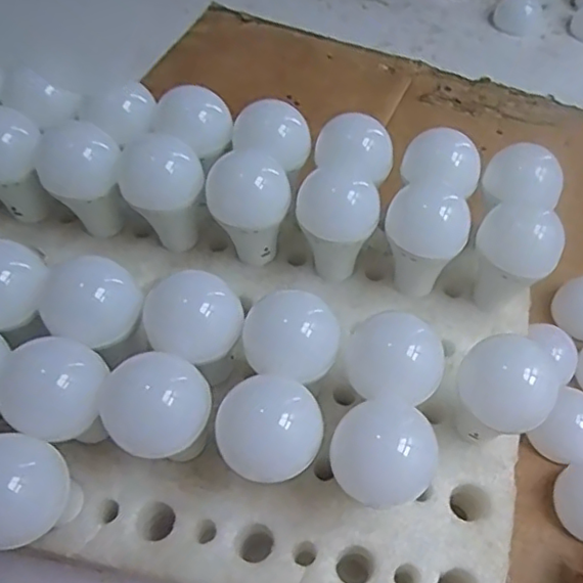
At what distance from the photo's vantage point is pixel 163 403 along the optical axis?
386 millimetres

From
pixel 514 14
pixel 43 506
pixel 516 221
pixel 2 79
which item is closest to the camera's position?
pixel 43 506

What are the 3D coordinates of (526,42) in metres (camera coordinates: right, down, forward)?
(0.334, -0.350, 0.877)

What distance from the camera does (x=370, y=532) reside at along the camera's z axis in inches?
16.01

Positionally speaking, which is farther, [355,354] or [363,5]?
[363,5]

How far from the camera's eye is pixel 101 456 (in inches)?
18.06

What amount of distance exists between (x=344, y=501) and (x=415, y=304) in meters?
0.181

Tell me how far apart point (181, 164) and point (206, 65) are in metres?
0.382

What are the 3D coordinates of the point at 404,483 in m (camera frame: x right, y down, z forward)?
(0.069, 0.117, 0.360)

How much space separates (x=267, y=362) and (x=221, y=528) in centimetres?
12.1

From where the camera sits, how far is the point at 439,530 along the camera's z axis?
407 mm

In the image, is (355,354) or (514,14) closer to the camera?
(355,354)

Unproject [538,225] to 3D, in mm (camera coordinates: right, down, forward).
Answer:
(191, -50, 463)

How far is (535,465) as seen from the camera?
48.7 centimetres

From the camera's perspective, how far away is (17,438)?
383 mm

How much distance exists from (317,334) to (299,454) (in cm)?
8.2

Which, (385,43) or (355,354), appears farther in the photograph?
(385,43)

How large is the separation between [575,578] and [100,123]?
0.535 metres

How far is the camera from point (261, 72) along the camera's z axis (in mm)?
841

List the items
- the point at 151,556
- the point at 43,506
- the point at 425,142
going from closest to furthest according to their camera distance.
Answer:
1. the point at 43,506
2. the point at 151,556
3. the point at 425,142

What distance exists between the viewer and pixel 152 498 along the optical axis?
433 millimetres

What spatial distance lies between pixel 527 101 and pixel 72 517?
27.95 inches

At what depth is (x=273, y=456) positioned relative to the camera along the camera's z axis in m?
0.375
